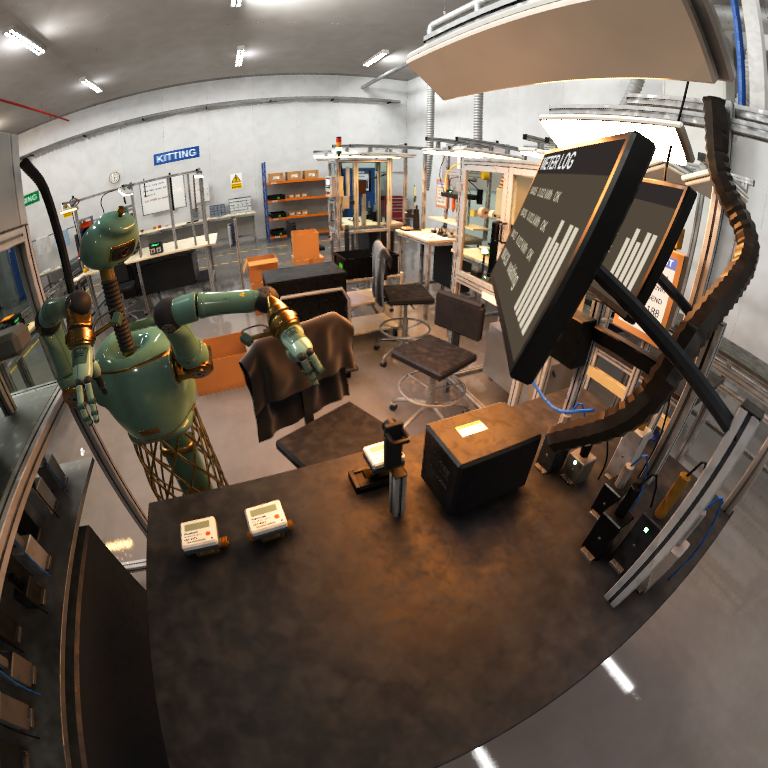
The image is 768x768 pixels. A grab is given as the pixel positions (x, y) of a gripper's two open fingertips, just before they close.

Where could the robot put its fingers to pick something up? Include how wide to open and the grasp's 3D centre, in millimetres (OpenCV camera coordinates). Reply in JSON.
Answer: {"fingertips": [[632, 473], [650, 493]], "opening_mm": 60, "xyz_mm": [520, 201, 600]}

